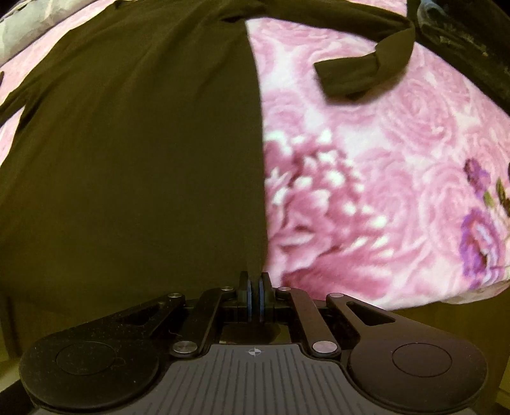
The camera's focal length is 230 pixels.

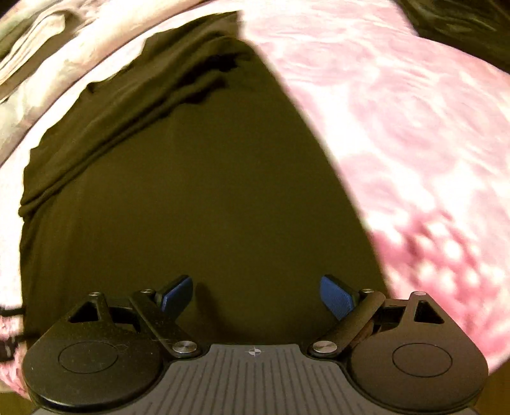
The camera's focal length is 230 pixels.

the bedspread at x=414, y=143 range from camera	16.6 cm.
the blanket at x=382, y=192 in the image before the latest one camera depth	22.5 cm.
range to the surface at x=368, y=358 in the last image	4.9 cm.
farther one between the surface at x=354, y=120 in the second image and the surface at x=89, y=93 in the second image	The surface at x=89, y=93 in the second image.
